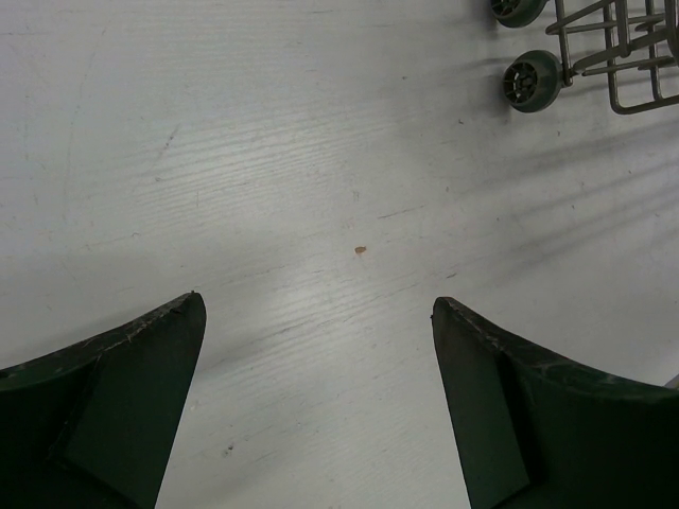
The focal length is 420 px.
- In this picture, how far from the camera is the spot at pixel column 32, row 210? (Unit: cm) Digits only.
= 15.8
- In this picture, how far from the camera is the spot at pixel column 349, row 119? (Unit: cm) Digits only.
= 21.9
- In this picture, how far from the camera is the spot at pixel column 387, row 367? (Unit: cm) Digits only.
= 23.6
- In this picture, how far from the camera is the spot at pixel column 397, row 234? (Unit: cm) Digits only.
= 23.6
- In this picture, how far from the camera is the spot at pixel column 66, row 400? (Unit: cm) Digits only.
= 7.5
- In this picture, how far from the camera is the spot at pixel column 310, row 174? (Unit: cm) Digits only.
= 21.0
